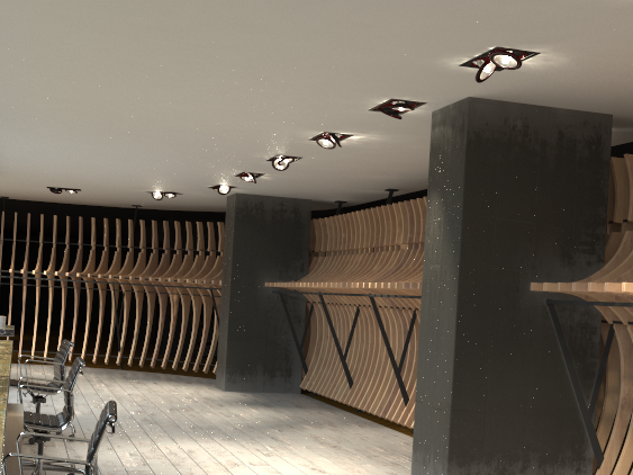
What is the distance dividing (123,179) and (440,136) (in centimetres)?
686

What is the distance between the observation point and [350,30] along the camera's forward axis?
535cm

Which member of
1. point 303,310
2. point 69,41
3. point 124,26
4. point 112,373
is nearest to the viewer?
point 124,26

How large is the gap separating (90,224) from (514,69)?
20467mm

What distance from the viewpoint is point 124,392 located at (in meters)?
12.9

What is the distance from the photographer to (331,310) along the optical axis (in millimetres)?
13517

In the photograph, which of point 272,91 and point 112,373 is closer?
point 272,91

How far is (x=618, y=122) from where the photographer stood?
7.38 meters

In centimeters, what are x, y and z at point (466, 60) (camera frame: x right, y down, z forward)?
(86, -102, 583)

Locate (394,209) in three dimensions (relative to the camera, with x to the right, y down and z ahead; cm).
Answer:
(91, -32, 1169)

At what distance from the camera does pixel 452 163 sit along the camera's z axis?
698cm

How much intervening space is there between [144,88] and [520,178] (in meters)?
2.72

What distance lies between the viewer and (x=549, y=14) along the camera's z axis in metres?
4.85

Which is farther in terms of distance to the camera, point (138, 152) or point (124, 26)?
point (138, 152)

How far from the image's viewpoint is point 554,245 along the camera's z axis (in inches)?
273

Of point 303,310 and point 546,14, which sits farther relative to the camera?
point 303,310

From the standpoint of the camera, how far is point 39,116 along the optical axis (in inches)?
339

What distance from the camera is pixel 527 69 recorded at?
234 inches

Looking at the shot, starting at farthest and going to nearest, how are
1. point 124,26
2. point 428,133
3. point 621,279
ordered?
1. point 428,133
2. point 621,279
3. point 124,26

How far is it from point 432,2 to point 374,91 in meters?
2.05

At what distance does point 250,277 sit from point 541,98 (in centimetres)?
782

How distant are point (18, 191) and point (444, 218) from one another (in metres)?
10.5

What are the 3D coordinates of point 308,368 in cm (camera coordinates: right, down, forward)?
(-11, 186, 1406)
